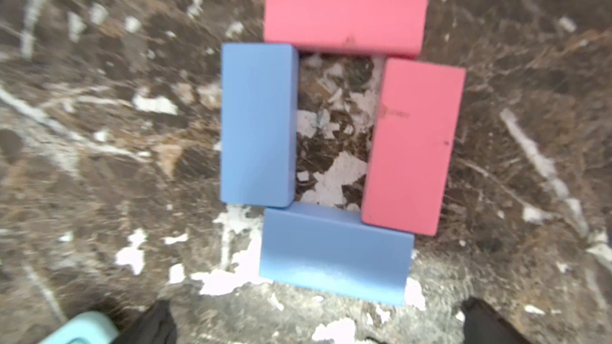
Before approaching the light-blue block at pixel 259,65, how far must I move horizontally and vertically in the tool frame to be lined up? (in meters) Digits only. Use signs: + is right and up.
-0.024, 0.057

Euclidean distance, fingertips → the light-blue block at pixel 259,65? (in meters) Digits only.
0.086

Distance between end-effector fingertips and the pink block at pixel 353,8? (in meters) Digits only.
0.099

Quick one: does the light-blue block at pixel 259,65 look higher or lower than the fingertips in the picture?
higher

